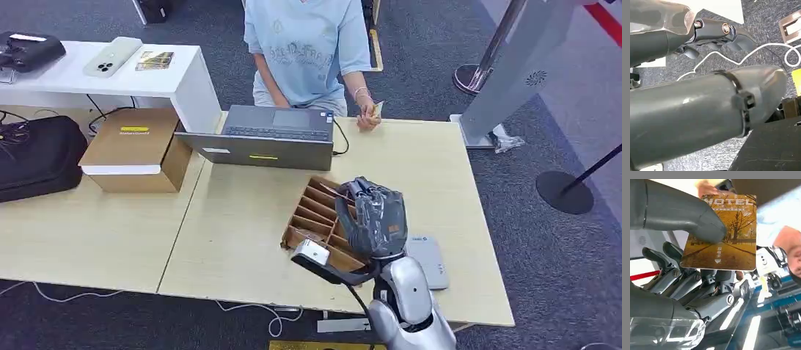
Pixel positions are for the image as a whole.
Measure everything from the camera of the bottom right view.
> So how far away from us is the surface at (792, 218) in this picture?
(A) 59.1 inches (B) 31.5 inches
B
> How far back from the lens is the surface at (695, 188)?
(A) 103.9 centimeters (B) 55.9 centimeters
B
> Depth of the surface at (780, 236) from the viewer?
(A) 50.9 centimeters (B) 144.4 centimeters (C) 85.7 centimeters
C
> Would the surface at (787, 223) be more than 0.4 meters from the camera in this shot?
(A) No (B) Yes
B
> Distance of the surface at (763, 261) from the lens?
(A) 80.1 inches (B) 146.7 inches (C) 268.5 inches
A
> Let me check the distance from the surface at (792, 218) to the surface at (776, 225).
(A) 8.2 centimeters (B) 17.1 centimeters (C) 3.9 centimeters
A
